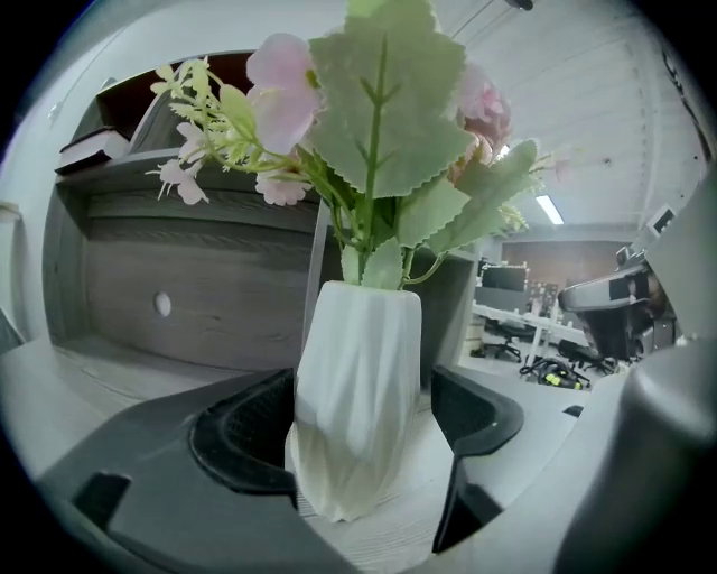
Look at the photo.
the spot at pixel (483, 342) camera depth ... 2.613 m
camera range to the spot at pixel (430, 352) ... 0.330 m
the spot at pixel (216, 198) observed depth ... 0.225 m
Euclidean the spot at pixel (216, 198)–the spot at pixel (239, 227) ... 0.070 m
